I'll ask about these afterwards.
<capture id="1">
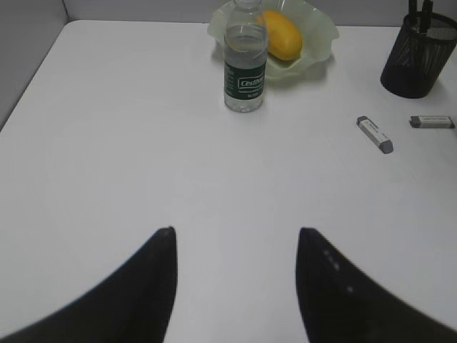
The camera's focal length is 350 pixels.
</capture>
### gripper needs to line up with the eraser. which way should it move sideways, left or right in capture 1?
right

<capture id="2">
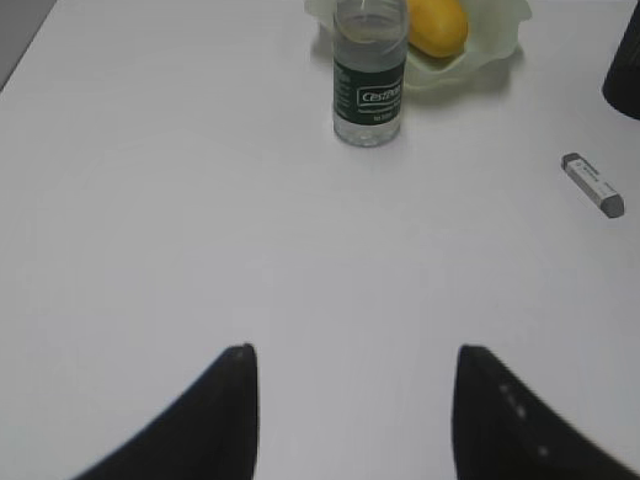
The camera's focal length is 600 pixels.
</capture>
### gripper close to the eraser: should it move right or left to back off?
left

